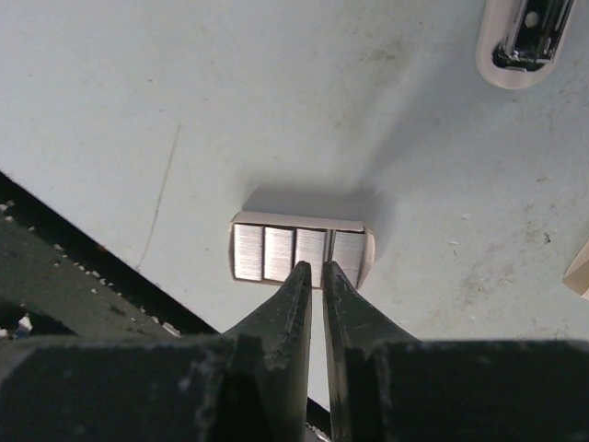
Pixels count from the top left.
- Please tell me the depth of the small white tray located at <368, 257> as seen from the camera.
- ~6.6 in
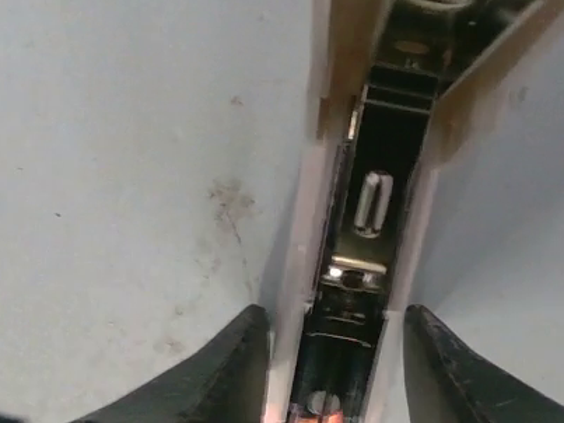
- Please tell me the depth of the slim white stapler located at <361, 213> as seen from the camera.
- ~4.7 in
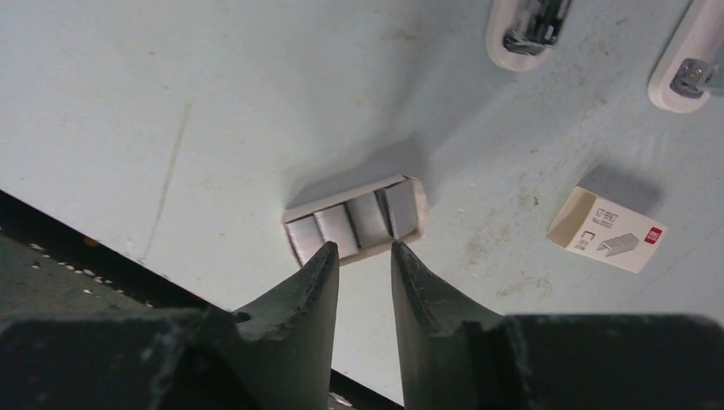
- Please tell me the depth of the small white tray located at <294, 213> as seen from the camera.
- ~6.3 in
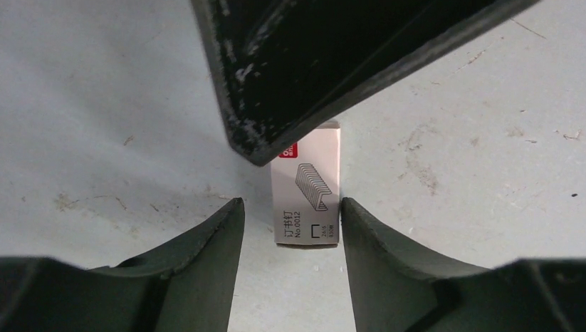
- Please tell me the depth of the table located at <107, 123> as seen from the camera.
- ~6.0 in
